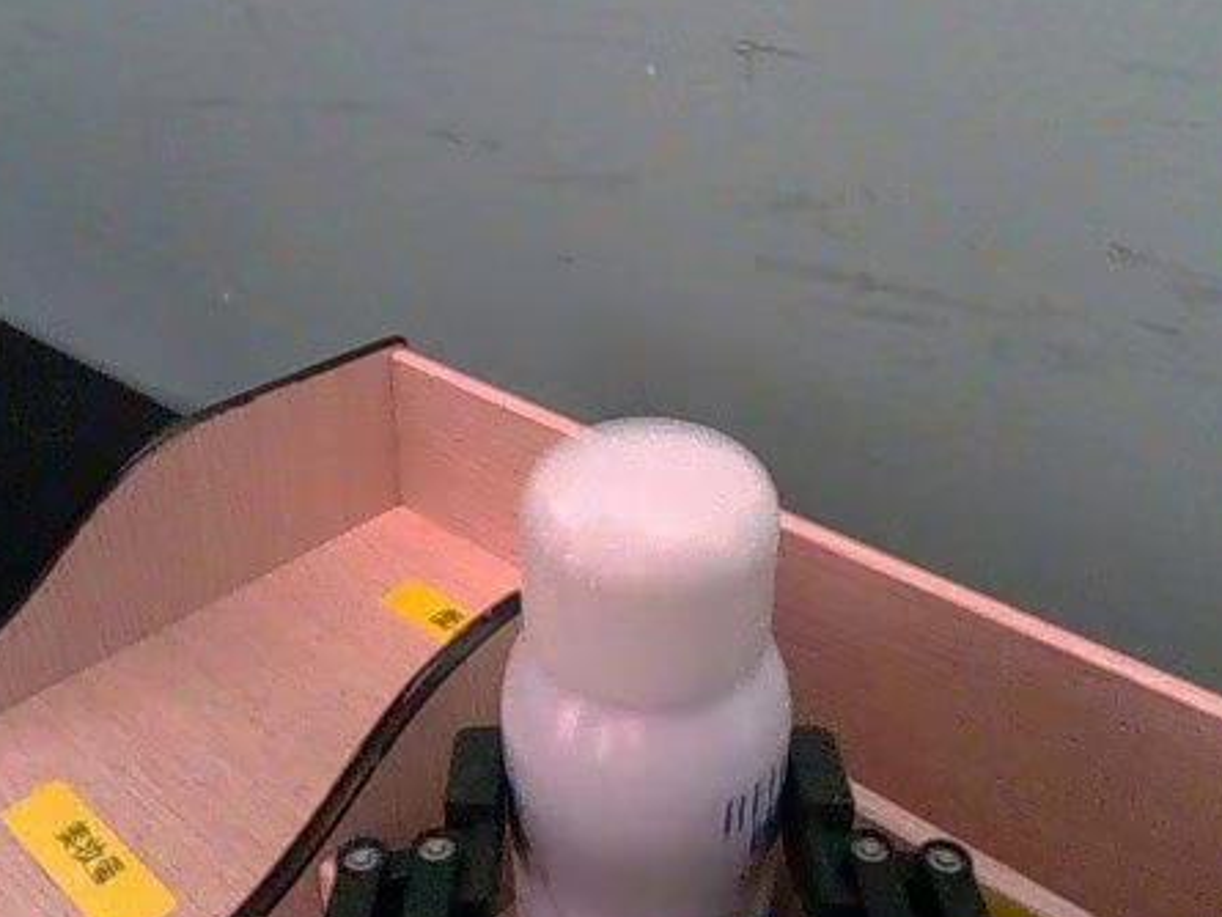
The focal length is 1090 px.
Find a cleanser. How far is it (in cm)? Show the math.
Position in the image: (649, 704)
Endpoints: (500, 707), (789, 702)
Size in pixels = √((789 - 500)² + (707 - 702)²) = 289 px
Physical size ≈ 3.9 cm
Distance = focal length · physical size / size in pixels = 1090 · 3.9 / 289 = 14.7 cm
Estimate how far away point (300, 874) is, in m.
0.196
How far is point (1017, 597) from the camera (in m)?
0.314
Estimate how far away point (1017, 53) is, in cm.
25.7
